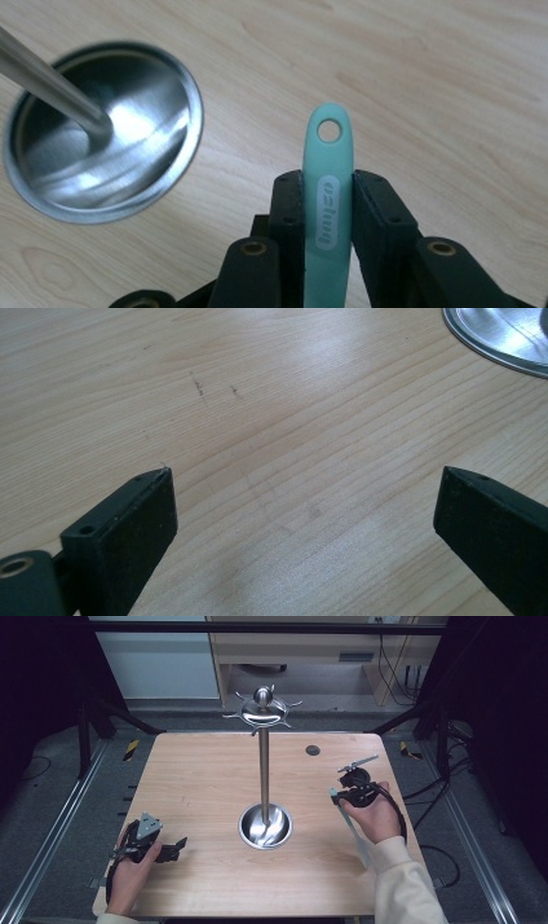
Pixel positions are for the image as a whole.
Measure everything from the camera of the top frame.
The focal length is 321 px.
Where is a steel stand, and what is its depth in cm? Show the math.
Pixel: (102, 161)
Edges: (11, 117), (196, 147)
Apparent span = sqrt((196 - 11)^2 + (147 - 117)^2) = 187 px
Physical span: about 14.2 cm
Depth = focal length * physical span / apparent span = 321 * 14.2 / 187 = 24.4 cm
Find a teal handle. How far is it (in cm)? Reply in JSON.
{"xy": [327, 221], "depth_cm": 10.4}
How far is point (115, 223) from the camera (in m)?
0.219
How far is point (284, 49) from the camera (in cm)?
25.5
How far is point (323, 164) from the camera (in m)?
0.101
